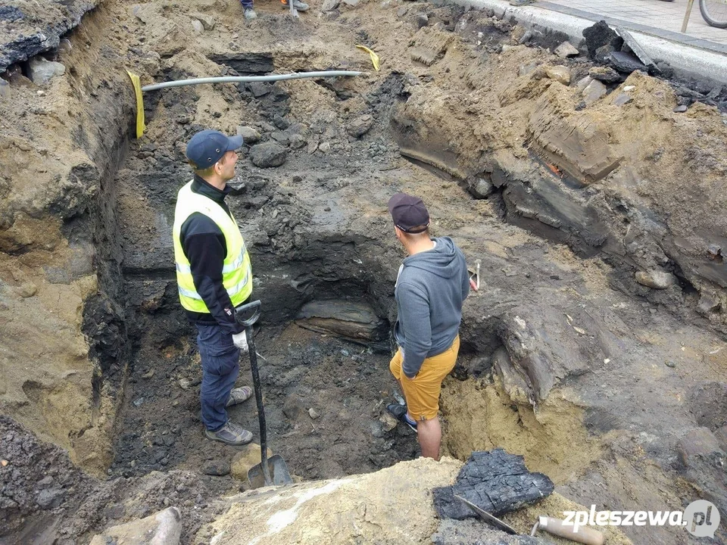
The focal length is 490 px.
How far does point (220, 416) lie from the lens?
3.64 meters

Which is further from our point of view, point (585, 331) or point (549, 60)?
point (549, 60)

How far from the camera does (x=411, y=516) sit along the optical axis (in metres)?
2.00

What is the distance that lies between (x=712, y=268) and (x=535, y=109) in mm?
2179

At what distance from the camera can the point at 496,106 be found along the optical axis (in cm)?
516

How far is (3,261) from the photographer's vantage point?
312cm

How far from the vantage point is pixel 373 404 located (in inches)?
168

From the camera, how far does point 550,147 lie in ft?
14.3

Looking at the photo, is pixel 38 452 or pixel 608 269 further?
pixel 608 269

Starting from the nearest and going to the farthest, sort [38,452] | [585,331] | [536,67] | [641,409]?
[38,452] < [641,409] < [585,331] < [536,67]

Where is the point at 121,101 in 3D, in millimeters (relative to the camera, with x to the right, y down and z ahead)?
(-2487, -1763, 5059)

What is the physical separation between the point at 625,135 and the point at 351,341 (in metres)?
3.02

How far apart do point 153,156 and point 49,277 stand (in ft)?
7.92

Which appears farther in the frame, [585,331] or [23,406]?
[585,331]

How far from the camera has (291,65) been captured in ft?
23.1

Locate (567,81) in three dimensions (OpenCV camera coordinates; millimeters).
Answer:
(1967, -1843, 4742)

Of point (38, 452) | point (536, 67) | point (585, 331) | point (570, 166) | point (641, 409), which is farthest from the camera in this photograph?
point (536, 67)

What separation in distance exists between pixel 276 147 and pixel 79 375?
3.44 metres

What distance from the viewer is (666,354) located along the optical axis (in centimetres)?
328

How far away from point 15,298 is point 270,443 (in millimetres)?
2017

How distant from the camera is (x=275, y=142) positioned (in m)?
5.88

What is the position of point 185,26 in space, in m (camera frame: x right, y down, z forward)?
(-2.40, -3.33, 6.66)

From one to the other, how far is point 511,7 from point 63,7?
16.9 ft
